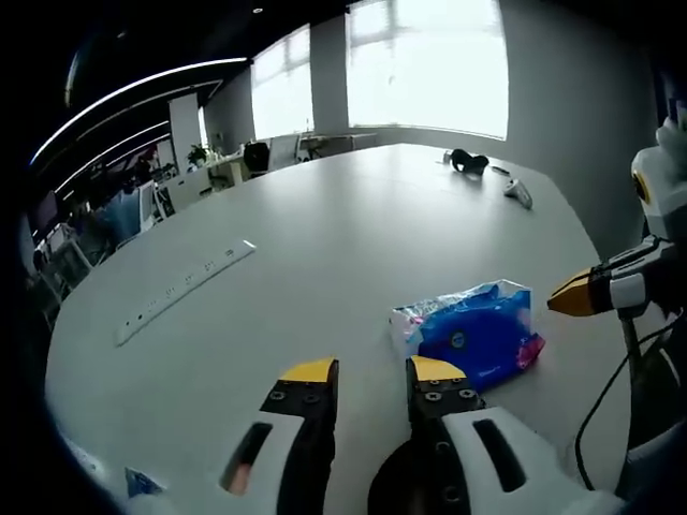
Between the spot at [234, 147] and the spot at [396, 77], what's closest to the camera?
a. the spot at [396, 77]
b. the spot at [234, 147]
a
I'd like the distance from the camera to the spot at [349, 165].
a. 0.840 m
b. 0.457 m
a
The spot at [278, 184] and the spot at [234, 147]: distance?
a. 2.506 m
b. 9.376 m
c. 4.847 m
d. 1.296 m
c
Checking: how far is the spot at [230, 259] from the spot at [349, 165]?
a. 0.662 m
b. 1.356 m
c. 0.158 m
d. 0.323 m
a
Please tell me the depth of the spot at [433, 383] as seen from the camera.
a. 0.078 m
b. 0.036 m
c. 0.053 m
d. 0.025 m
a
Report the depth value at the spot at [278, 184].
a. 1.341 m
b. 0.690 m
b
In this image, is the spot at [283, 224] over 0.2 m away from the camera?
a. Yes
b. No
a
